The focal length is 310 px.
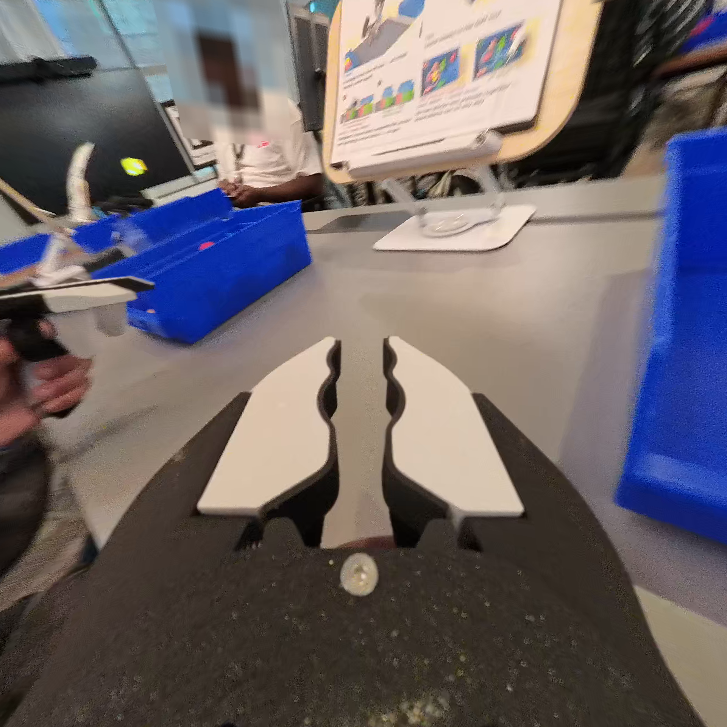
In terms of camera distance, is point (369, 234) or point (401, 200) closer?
point (401, 200)

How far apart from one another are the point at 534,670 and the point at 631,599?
0.078 feet

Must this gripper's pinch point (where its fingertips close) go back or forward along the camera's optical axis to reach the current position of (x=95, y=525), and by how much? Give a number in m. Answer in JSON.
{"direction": "forward", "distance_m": 0.084}

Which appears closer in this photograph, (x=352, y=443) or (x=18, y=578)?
(x=352, y=443)

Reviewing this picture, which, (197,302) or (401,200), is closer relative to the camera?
(197,302)

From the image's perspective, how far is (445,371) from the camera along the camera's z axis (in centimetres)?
10.4

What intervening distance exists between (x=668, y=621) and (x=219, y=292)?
1.633 ft

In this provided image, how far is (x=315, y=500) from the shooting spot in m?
0.07

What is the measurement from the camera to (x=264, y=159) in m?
1.32

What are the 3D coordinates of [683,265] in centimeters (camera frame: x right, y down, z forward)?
(29.4, -9.0, 28.1)

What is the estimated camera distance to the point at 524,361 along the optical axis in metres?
0.24

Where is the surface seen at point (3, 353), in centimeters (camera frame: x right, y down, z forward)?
(-28.6, -0.8, 24.2)

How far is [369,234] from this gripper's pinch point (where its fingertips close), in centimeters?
53.2

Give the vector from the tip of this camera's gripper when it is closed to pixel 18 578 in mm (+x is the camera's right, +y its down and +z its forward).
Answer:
(-1171, 738, 893)

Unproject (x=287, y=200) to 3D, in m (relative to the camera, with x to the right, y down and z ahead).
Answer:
(-0.338, -0.720, 1.350)

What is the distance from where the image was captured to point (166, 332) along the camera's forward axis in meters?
0.39

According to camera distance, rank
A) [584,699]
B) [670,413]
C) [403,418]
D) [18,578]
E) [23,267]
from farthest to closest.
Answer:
[23,267]
[18,578]
[670,413]
[403,418]
[584,699]

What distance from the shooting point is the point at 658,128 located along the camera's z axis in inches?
122.89

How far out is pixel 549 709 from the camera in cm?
3.7

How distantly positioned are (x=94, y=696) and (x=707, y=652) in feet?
0.62

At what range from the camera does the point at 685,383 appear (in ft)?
0.64

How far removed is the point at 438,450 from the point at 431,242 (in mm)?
468

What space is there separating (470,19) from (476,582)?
0.49 metres

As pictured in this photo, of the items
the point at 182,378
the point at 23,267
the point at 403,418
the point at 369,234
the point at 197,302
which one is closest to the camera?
the point at 403,418

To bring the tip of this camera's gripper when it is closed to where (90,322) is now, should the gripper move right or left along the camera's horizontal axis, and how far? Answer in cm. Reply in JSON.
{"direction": "left", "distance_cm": 23.0}

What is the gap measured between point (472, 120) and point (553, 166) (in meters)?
1.65

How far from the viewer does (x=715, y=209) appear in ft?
0.82
